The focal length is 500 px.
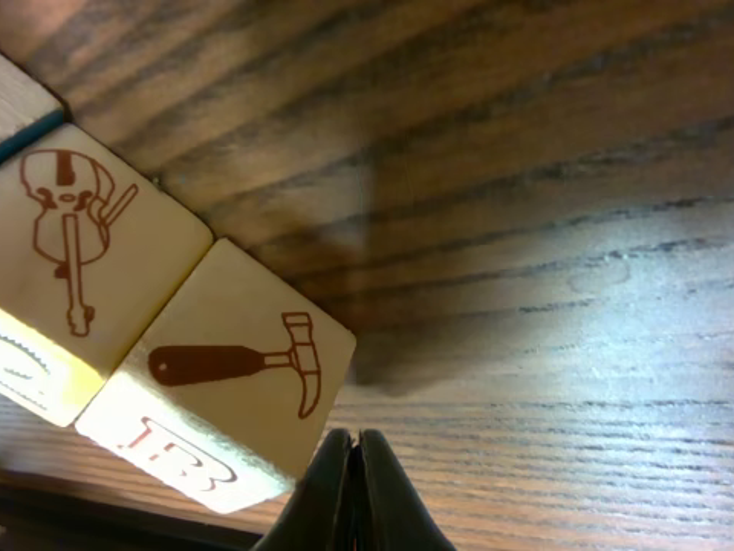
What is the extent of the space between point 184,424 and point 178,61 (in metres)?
0.050

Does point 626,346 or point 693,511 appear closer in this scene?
point 626,346

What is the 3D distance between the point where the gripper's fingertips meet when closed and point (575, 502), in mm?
54

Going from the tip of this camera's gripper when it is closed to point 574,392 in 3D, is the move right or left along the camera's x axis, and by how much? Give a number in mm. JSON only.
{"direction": "right", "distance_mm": 39}

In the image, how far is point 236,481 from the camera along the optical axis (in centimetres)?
7.9

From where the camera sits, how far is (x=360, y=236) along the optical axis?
7.6 centimetres

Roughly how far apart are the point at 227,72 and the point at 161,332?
0.123ft

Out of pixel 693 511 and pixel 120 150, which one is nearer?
pixel 120 150

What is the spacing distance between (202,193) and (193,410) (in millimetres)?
34

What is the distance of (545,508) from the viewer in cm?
11.6

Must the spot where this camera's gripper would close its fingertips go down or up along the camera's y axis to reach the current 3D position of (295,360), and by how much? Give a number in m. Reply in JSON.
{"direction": "up", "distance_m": 0.020}

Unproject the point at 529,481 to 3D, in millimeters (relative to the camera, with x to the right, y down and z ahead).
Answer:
(36, 45, 109)

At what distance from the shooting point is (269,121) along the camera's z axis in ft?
0.219

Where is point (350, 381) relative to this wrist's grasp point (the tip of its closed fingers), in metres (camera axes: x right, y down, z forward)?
(0.000, -0.012, 0.009)

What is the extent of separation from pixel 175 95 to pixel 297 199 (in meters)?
0.022

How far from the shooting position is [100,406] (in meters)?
0.073

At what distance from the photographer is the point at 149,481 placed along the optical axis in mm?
190

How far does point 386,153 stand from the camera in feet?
0.214

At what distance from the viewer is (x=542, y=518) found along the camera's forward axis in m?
0.119

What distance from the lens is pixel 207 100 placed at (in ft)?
0.220

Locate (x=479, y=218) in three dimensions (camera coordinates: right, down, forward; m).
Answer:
(0.015, -0.008, 0.068)

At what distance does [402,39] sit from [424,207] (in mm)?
22

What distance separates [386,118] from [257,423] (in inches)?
1.87

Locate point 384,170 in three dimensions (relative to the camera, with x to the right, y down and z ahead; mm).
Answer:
(2, -14, 67)

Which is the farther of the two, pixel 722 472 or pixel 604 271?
pixel 722 472
